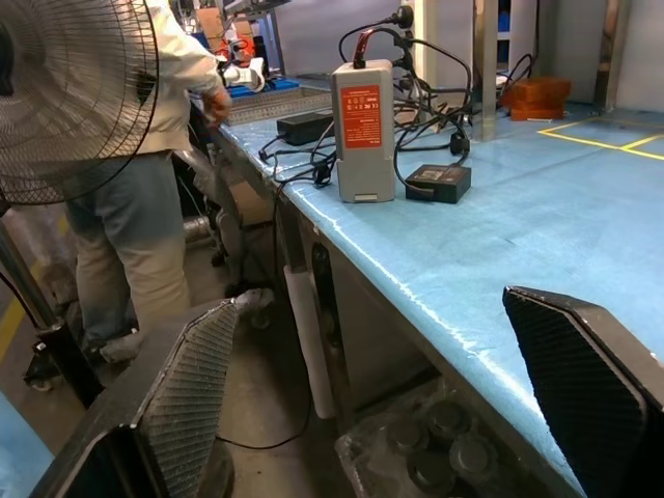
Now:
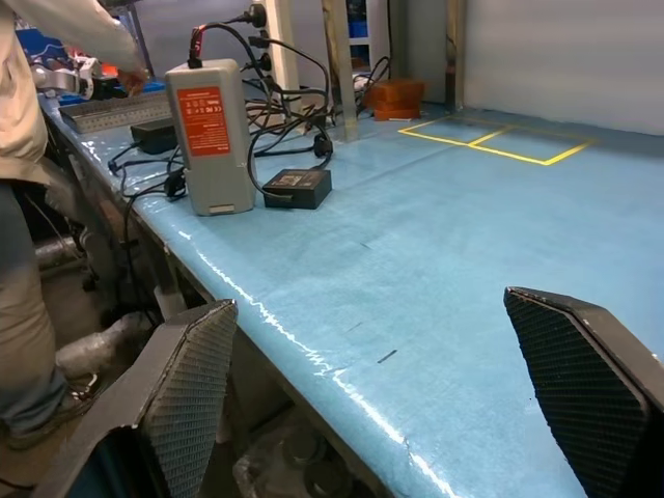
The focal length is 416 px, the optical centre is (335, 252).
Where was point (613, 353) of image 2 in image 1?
on the gripper
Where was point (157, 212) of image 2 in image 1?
[306, 197]
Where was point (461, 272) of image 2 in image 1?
[614, 275]
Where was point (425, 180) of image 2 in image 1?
[571, 182]
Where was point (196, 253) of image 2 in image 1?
[345, 235]
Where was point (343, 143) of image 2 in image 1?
[479, 142]
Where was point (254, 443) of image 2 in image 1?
[359, 423]
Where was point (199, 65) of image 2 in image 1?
[363, 66]
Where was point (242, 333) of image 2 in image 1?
[393, 308]
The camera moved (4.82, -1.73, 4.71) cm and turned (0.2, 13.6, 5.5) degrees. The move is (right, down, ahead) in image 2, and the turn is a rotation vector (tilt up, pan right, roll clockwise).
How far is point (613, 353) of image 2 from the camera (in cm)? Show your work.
Match in image 1: it moves with the camera, so can't triangulate
Depth by eye ≈ 6.9 cm
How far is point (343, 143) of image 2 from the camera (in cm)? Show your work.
Match in image 1: (479, 142)
Lens distortion: small
Without the rotation = (479, 142) rotated by (-0.2, -13.6, -5.5) degrees = (365, 141)
Shift in x = 365 - 343 = 22 px
Pixels from centre = 365 - 335 = 30 px
Depth = (focal length * move right - pixels from centre * move ahead) / shift = (416 * 4.82 - 30 * 4.71) / 22 = (2005.12 - 141.3) / 22 = 1863.82 / 22 = 84.7 cm
